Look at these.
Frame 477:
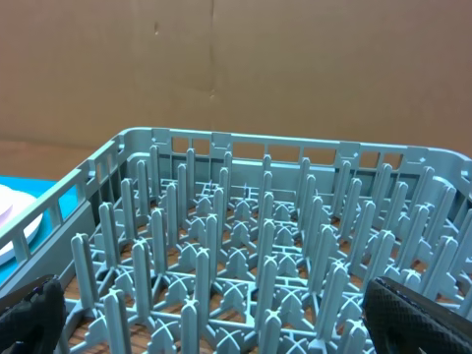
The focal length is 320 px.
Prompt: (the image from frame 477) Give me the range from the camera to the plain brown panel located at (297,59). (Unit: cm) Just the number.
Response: 53.1

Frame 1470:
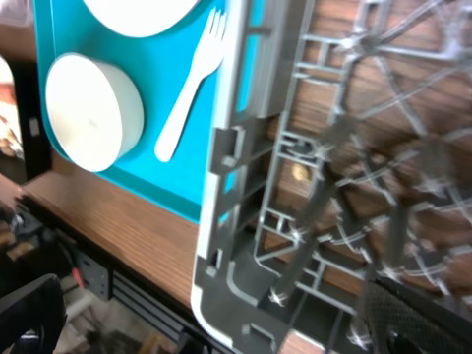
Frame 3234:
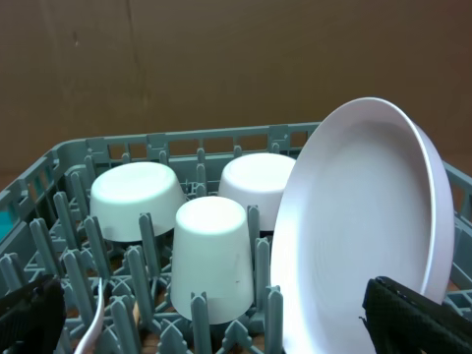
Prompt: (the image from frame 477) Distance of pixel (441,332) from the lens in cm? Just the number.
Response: 6.8

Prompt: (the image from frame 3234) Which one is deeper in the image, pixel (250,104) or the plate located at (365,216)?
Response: pixel (250,104)

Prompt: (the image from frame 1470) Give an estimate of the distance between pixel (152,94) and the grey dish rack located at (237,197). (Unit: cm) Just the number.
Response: 16.5

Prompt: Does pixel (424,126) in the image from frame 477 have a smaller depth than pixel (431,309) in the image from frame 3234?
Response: no

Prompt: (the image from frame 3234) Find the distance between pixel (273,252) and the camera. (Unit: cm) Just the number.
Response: 29.1

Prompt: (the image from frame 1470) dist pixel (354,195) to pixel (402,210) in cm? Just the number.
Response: 3.8

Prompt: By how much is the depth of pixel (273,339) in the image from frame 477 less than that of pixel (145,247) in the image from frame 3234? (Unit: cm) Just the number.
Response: 10.4

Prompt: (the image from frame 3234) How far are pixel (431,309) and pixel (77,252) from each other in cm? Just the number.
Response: 25.0

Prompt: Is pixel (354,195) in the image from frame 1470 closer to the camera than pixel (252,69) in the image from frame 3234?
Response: yes

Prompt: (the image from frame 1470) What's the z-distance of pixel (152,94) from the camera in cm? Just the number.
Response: 32.8

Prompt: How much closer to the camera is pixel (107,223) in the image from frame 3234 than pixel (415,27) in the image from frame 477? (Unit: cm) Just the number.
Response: 16.4

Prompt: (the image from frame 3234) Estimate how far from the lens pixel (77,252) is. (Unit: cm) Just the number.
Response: 25.1

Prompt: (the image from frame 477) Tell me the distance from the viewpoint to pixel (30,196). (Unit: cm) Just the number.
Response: 44.0

